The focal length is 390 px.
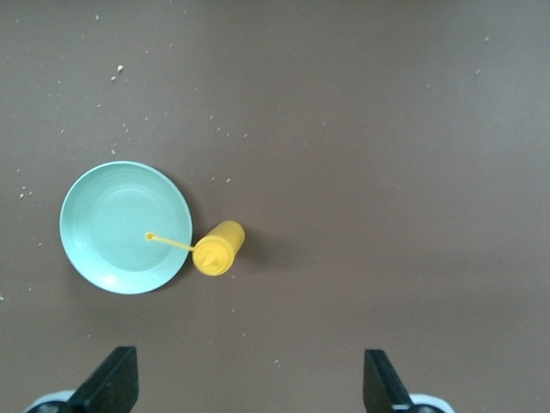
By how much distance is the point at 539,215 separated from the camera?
1.869 feet

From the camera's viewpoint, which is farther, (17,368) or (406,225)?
(17,368)

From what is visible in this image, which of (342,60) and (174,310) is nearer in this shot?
(342,60)

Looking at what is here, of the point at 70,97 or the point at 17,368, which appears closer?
the point at 70,97

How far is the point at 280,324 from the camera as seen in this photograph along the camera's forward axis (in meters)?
0.602

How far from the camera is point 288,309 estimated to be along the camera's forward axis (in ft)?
1.965

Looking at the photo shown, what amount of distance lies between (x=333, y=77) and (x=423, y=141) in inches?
6.36

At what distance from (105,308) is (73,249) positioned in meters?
0.107

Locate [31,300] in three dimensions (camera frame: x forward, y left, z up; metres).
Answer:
(0.614, 0.389, -0.150)

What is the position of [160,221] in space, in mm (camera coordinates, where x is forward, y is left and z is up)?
(586, 173, -23)

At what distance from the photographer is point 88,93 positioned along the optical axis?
57.9cm

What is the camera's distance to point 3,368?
0.626 metres

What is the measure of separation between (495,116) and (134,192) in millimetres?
544

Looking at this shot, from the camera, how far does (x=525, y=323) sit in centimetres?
58.6

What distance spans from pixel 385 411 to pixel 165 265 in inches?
20.11

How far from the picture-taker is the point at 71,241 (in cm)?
58.1

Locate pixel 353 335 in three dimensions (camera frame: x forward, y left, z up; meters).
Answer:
(0.598, -0.123, -0.202)

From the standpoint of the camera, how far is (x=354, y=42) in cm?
55.9

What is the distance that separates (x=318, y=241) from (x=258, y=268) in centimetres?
10.1

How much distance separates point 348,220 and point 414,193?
0.105 m

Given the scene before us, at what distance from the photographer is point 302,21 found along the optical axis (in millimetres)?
559
